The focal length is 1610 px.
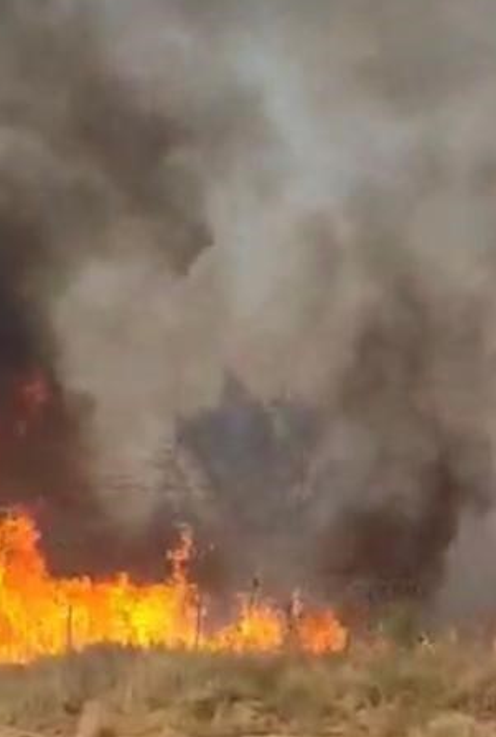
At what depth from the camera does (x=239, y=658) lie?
20840mm

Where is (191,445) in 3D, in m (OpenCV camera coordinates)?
(-1.33, 1.84, 38.13)

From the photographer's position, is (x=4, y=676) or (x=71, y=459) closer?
(x=4, y=676)

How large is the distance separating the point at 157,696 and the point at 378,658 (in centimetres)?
300

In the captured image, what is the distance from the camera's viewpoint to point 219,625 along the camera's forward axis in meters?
31.5

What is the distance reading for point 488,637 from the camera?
25.8 m

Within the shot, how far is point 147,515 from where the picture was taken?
115ft

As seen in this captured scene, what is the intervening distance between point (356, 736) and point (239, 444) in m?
20.5

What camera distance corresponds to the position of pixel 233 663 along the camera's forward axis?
67.1 feet

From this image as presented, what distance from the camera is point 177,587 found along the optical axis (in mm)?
32691

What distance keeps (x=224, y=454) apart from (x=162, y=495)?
2022mm

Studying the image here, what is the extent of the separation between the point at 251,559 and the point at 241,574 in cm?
48

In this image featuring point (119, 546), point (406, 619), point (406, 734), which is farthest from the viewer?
point (119, 546)

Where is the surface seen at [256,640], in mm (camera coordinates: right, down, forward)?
(153, 4943, 28925)

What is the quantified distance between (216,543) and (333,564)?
9.16 feet

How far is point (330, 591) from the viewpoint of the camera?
33.9 metres

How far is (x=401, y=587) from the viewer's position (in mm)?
33747

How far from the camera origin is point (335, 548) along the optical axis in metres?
34.7

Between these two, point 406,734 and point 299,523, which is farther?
point 299,523

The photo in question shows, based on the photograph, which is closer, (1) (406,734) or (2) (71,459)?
(1) (406,734)

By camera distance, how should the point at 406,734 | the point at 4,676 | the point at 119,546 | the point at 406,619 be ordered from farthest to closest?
the point at 119,546
the point at 406,619
the point at 4,676
the point at 406,734

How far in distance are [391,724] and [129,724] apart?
2.98 metres

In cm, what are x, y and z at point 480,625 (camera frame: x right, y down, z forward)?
(412, 455, 2821)
